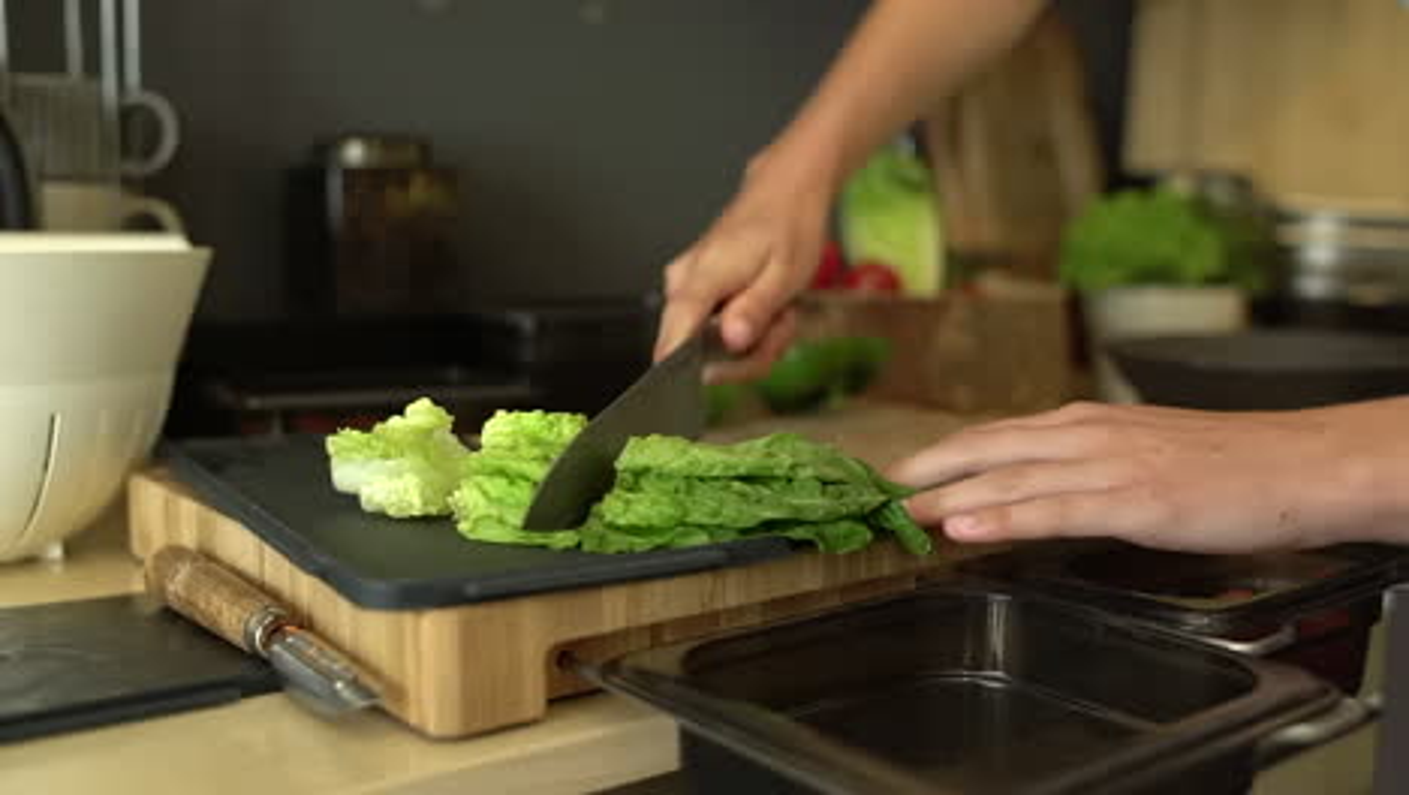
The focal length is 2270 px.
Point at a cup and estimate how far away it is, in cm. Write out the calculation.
Location: (103, 209)
Opposite edges: (40, 203), (179, 218)
Size in pixels = √((179 − 40)² + (218 − 203)²) = 140 px
Real size ≈ 9.6 cm
Depth = focal length × real size / size in pixels = 2270 × 9.6 / 140 = 155.7 cm
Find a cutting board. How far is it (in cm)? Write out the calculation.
Location: (516, 621)
Opposite edges: (136, 549), (992, 549)
Size in pixels = 992 − 136 = 856 px
Real size ≈ 39.4 cm
Depth = focal length × real size / size in pixels = 2270 × 39.4 / 856 = 104.5 cm
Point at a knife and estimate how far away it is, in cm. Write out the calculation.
Location: (260, 630)
Opposite edges: (152, 555), (371, 706)
Size in pixels = √((371 − 152)² + (706 − 555)²) = 266 px
Real size ≈ 12.6 cm
Depth = focal length × real size / size in pixels = 2270 × 12.6 / 266 = 107.5 cm
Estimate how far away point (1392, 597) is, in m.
1.17
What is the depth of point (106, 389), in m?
1.22
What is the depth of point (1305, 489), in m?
1.09
